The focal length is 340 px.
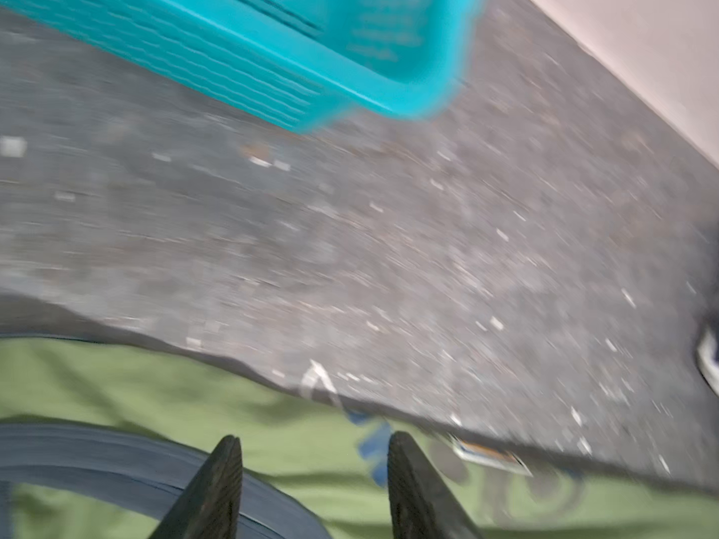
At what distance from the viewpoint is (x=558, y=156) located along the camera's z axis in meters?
0.35

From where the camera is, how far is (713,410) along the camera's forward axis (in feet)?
1.34

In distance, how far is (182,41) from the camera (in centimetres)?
14.6

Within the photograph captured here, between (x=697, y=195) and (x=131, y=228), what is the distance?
0.59 m

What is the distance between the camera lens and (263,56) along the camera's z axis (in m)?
0.11

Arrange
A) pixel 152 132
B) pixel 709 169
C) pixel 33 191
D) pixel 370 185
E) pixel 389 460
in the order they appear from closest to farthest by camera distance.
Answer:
pixel 389 460 → pixel 33 191 → pixel 152 132 → pixel 370 185 → pixel 709 169

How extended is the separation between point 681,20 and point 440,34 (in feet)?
1.25

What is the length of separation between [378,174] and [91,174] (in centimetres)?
18.3

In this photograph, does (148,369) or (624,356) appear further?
(624,356)

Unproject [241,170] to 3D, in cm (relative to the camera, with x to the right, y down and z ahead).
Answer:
(-7.6, -5.9, 20.7)

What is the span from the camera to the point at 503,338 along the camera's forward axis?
29.0 centimetres

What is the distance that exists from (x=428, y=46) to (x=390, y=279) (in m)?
0.14

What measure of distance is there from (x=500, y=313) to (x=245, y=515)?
0.23 metres

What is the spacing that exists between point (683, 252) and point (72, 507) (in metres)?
0.58

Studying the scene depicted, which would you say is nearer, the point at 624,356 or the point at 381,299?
the point at 381,299

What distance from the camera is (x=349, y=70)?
0.13m

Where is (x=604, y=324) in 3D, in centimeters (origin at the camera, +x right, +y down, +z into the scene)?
(22.5, 4.8, 34.9)

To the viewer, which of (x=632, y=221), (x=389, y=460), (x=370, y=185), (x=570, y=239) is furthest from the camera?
(x=632, y=221)

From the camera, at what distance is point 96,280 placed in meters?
0.17

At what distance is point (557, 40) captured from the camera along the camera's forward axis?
1.218ft

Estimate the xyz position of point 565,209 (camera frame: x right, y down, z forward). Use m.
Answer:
(0.189, -0.052, 0.344)

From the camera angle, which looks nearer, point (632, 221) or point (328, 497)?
point (328, 497)

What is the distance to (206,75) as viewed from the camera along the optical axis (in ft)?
0.56
